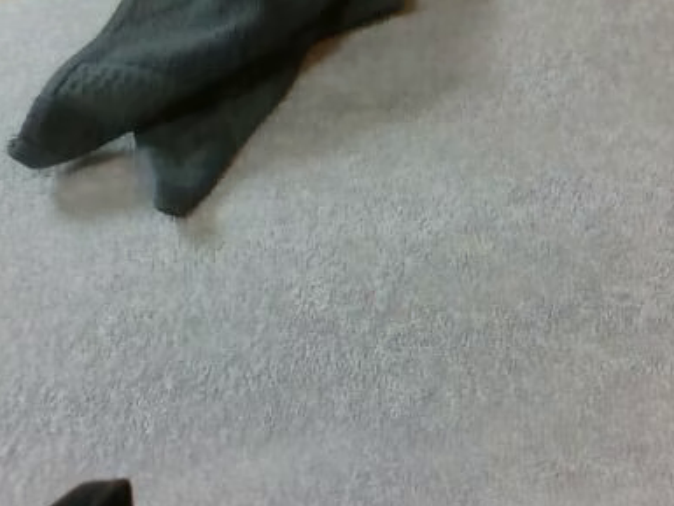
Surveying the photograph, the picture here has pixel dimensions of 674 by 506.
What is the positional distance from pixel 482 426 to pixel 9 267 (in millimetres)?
235

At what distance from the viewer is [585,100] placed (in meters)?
0.491

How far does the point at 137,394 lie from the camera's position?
41.8cm

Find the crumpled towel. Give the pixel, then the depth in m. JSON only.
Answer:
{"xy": [217, 28], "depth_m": 0.518}

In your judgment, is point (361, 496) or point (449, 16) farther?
point (449, 16)

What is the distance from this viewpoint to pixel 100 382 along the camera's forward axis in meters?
0.427

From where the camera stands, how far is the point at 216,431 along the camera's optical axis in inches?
15.64

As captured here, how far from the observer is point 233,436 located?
0.394 metres

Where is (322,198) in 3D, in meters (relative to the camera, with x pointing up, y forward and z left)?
(0.024, 0.479, 0.006)

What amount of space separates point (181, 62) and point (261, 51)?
4.0 cm

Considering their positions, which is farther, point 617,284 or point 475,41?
point 475,41

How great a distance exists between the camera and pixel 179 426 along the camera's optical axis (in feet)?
1.320

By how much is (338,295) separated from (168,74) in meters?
0.148

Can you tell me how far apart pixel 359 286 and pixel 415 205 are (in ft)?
0.166

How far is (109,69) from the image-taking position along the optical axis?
51.0 centimetres

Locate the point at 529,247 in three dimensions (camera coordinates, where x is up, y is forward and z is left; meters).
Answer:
(0.002, 0.433, -0.079)

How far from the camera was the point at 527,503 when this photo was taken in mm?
349
